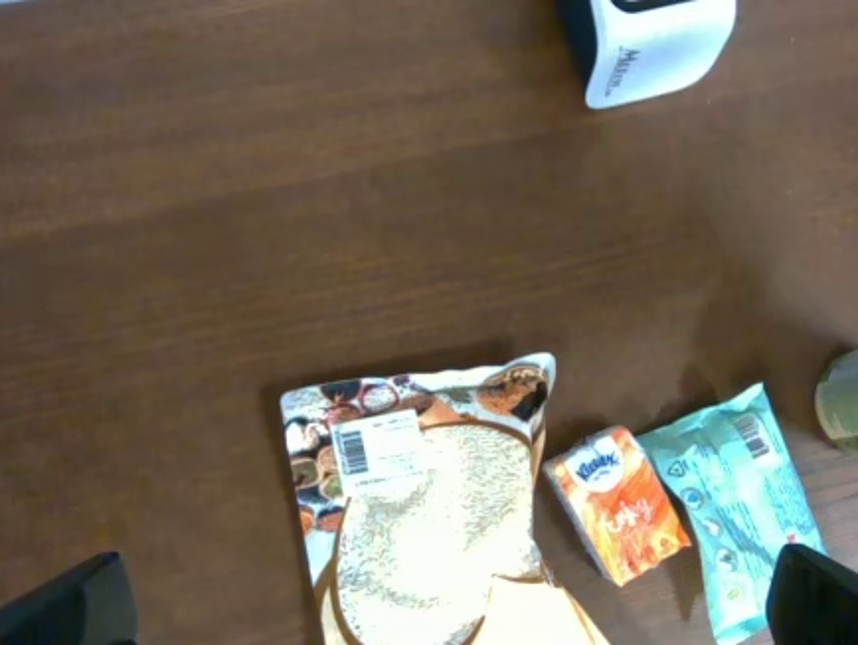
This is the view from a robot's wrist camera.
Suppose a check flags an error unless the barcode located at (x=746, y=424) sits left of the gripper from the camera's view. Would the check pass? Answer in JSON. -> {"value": "no"}
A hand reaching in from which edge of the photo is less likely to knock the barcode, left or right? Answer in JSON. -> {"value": "left"}
